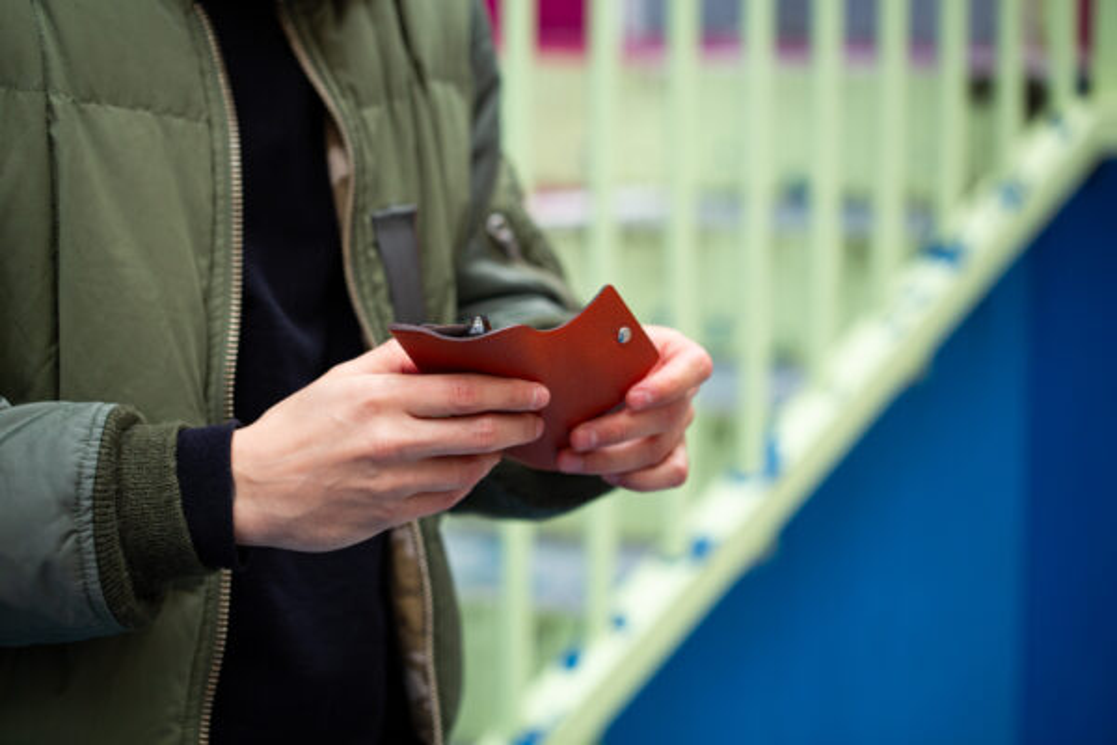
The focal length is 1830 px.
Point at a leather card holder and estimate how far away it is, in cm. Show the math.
Position in the image: (550, 362)
Endpoints: (412, 360), (650, 367)
Size in pixels = √((650 − 412)² + (367 − 360)²) = 238 px
True size ≈ 11.0 cm
Distance from the camera = focal length × true size / size in pixels = 1830 × 11.0 / 238 = 84.6 cm
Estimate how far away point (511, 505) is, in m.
1.05
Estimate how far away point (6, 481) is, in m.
0.77
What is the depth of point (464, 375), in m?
0.79
